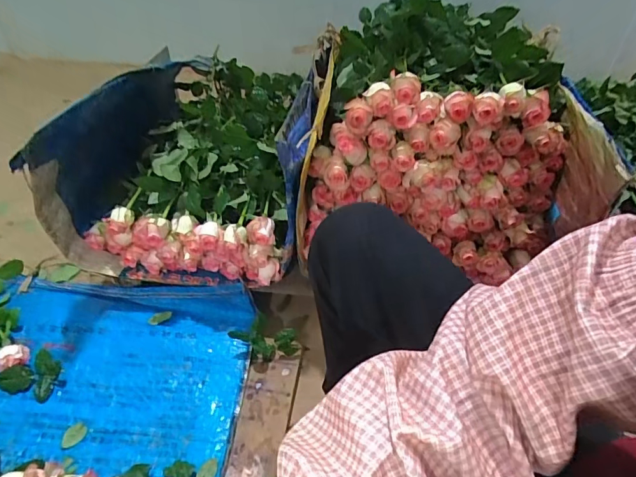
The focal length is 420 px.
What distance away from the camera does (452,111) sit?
1.999ft

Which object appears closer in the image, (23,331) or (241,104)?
(23,331)

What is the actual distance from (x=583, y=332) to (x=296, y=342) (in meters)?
0.564

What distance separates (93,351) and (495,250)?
2.283ft

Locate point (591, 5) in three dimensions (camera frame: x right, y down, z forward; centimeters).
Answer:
(68.5, -58.3, 104.9)

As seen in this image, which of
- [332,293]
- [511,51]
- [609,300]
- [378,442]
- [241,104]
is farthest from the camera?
[241,104]

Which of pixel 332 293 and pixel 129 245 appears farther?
pixel 129 245

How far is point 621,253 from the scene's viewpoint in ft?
0.727

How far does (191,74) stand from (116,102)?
8.73 inches

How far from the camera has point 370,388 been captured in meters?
0.268

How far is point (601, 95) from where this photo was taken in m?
1.063

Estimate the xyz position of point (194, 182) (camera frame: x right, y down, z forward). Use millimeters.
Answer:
(-225, -102, 761)

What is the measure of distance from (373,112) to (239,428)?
0.507 m

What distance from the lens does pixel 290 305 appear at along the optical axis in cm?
80.2

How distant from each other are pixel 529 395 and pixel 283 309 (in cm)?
60.4

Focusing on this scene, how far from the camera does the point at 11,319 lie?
0.752 meters

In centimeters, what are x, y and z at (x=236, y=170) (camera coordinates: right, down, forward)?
(-14.8, -12.4, 76.5)

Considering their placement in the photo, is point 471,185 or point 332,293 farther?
point 471,185

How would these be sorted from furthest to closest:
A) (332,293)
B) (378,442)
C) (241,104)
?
(241,104) → (332,293) → (378,442)

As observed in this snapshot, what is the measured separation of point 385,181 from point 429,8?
38.6cm

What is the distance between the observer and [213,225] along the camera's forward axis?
675 millimetres

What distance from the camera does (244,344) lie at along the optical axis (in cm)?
70.6

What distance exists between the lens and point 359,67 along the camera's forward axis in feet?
2.389
